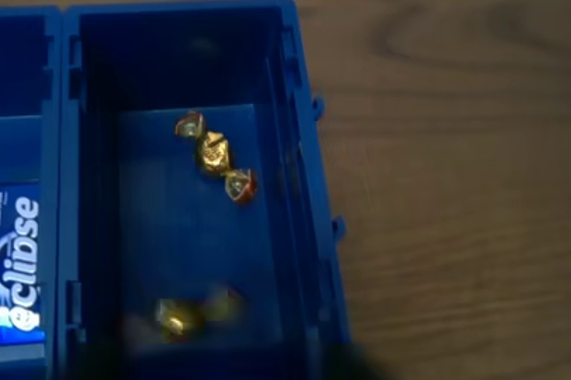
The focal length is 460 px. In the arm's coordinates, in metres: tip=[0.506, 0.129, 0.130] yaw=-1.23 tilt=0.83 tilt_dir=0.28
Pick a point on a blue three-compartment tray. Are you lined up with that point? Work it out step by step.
Blue three-compartment tray: pixel (26, 93)
Spot straight below the gripper: (208, 346)
Error right in the picture ≈ -0.099 m
Error up in the picture ≈ 0.121 m
Picture right, in the arm's axes = (cos(yaw), sin(yaw)) = (cos(-1.23), sin(-1.23)) = (0.334, -0.942)
Picture up, in the arm's axes = (-sin(yaw), cos(yaw)) = (0.942, 0.334)
Move = error right × picture right + error up × picture up = -0.099 × (0.334, -0.942) + 0.121 × (0.942, 0.334) = (0.081, 0.134) m
New position = tip + move = (0.506, 0.129) + (0.081, 0.134) = (0.587, 0.263) m
Distance to move = √(0.081² + 0.134²) = 0.157 m
Lined up (within 0.02 m)? 0.157 ≥ 0.02, so no
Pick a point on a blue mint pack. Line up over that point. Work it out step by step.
Blue mint pack: pixel (13, 285)
Spot straight below the gripper: (208, 346)
Error right in the picture ≈ -0.087 m
Error up in the picture ≈ 0.023 m
Picture right, in the arm's axes = (cos(yaw), sin(yaw)) = (cos(-1.23), sin(-1.23)) = (0.334, -0.942)
Picture up, in the arm's axes = (-sin(yaw), cos(yaw)) = (0.942, 0.334)
Move = error right × picture right + error up × picture up = -0.087 × (0.334, -0.942) + 0.023 × (0.942, 0.334) = (-0.007, 0.090) m
New position = tip + move = (0.506, 0.129) + (-0.007, 0.090) = (0.499, 0.219) m
Distance to move = √((-0.007)² + 0.090²) = 0.090 m
Lined up before moving (within 0.02 m)? 0.090 ≥ 0.02, so no
